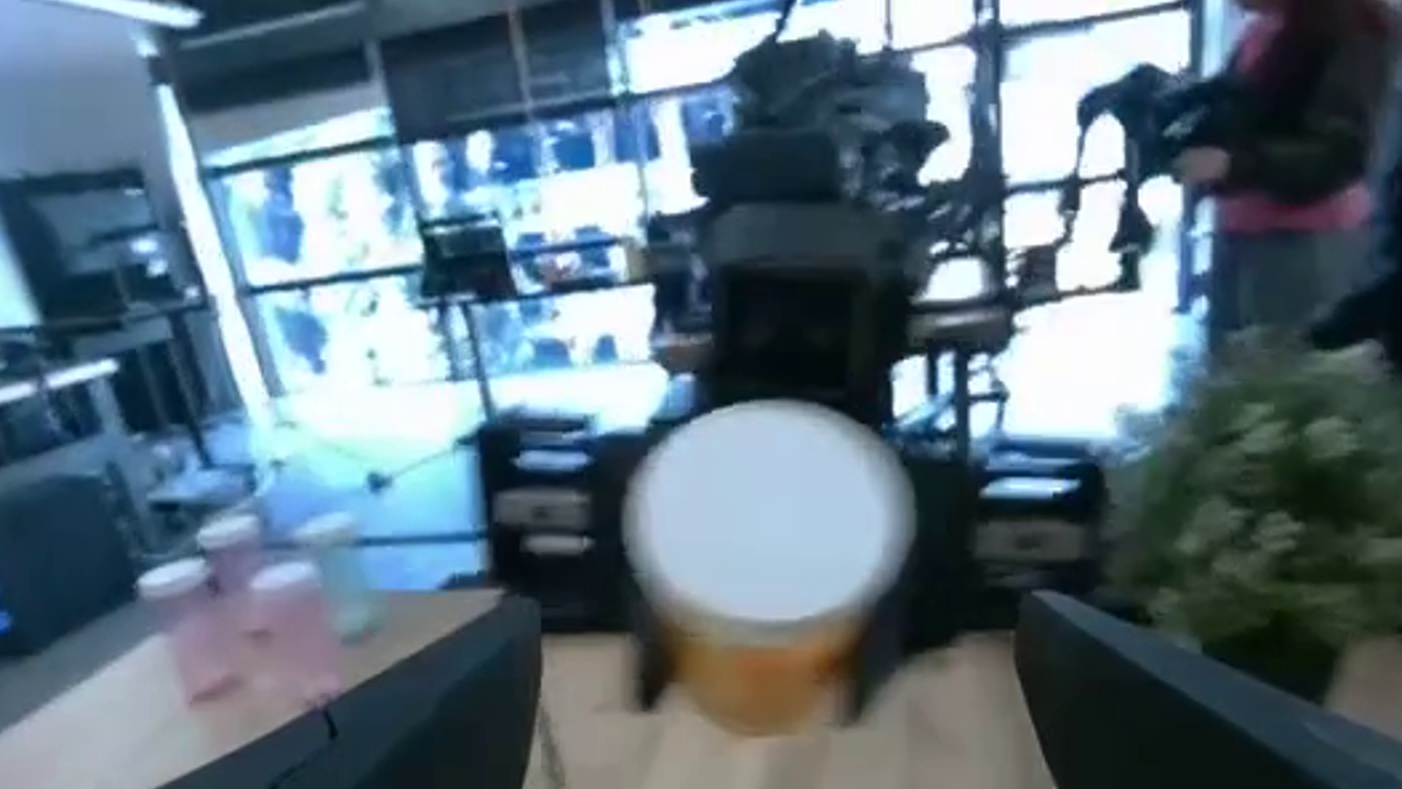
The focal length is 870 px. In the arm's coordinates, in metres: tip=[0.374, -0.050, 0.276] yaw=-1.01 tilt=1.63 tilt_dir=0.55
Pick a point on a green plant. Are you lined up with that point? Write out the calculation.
Green plant: pixel (1286, 494)
Going straight down, the gripper lands: below the picture
Offset right in the picture ≈ 0.265 m
Offset up in the picture ≈ 0.299 m
Picture right, in the arm's axes = (cos(yaw), sin(yaw)) = (cos(-1.01), sin(-1.01)) = (0.532, -0.847)
Picture up, in the arm's axes = (-sin(yaw), cos(yaw)) = (0.847, 0.532)
Move = offset right × picture right + offset up × picture up = 0.265 × (0.532, -0.847) + 0.299 × (0.847, 0.532) = (0.394, -0.065) m
Goal = tip + move = (0.374, -0.050) + (0.394, -0.065) = (0.768, -0.115) m
Length of the move = √(0.394² + (-0.065)²) = 0.399 m
Lined up (within 0.02 m)? 0.399 ≥ 0.02, so no
